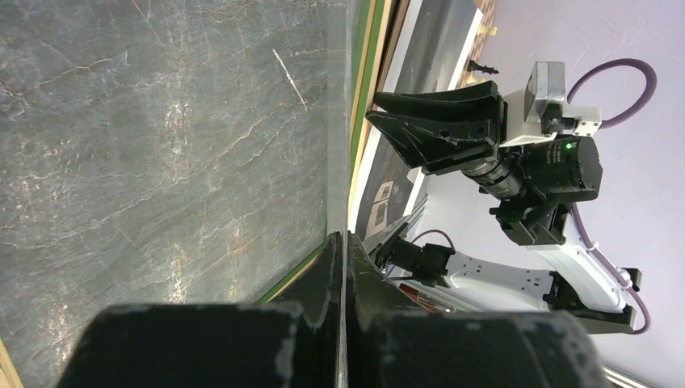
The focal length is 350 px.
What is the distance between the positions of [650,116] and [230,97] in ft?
3.03

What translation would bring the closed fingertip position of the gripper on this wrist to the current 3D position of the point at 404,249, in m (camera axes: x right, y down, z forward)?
(0.128, 0.103, 0.641)

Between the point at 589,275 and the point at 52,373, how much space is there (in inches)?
22.05

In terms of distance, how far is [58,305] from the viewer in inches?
6.51

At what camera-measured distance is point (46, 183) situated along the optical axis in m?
0.14

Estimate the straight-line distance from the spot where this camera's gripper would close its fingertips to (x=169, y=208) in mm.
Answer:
117

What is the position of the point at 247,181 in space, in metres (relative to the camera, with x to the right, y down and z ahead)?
(-0.075, -0.011, 0.260)

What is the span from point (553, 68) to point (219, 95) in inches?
10.61

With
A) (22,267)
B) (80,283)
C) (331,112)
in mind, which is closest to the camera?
(22,267)

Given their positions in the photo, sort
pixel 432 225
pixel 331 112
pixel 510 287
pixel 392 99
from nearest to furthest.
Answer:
pixel 331 112 → pixel 392 99 → pixel 510 287 → pixel 432 225

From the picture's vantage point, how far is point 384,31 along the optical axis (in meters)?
0.35

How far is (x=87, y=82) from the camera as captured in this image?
0.14 metres

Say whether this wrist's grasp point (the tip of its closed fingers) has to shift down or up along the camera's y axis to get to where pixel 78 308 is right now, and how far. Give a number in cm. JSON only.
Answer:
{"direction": "down", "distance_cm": 3.9}

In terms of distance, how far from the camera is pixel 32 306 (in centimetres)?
15.5

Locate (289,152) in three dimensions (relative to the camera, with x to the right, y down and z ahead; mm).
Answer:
(-50, -37, 297)

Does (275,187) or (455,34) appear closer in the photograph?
(275,187)

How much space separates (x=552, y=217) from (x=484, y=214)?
581 millimetres

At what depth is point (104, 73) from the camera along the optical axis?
147 millimetres

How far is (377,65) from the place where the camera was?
14.30 inches

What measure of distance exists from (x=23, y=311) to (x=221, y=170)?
0.392 feet

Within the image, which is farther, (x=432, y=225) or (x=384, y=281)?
(x=432, y=225)

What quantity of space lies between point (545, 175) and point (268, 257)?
29.4 cm

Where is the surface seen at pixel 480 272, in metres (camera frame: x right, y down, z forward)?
(0.260, 0.150, 0.686)

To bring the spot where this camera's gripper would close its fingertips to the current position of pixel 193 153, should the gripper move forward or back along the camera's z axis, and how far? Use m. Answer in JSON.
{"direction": "forward", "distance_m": 0.057}

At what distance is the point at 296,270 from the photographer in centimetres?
39.2

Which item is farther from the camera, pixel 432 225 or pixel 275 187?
pixel 432 225

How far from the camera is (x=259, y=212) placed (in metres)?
0.29
